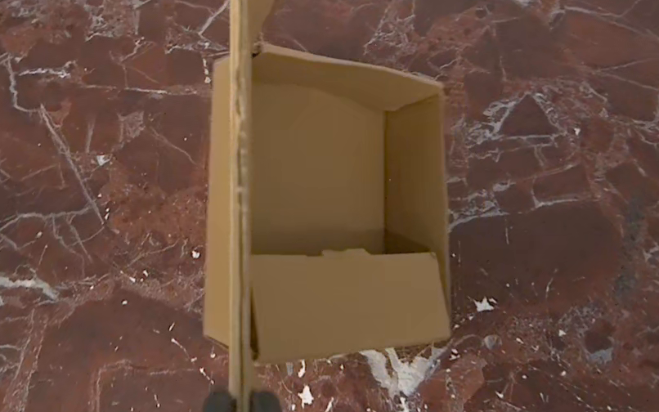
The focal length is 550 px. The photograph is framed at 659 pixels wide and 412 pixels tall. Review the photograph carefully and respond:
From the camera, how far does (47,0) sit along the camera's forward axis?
1.764 feet

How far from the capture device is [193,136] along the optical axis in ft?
1.593

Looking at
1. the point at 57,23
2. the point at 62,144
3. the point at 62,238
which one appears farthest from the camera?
the point at 57,23

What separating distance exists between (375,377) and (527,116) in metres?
0.242

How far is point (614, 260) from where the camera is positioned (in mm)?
462

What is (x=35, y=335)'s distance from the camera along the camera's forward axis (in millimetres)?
420

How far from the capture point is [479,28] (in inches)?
21.08

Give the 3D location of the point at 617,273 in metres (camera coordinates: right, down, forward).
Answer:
(0.202, 0.039, 0.459)

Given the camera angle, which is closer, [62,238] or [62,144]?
[62,238]

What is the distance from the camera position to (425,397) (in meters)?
0.421

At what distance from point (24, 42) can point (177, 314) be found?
0.320m

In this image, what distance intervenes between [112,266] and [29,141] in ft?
0.490

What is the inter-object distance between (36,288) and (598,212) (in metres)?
0.445

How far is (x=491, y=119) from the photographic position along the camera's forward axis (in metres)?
0.501

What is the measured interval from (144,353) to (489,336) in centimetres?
25.0

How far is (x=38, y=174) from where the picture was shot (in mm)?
466

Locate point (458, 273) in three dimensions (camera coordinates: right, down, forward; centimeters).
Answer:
(9.1, 4.3, 45.3)

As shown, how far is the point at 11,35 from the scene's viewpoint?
1.711 feet

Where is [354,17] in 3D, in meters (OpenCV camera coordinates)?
(0.022, -0.176, 0.538)

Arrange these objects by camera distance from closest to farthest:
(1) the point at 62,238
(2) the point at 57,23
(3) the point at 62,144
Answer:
1. (1) the point at 62,238
2. (3) the point at 62,144
3. (2) the point at 57,23
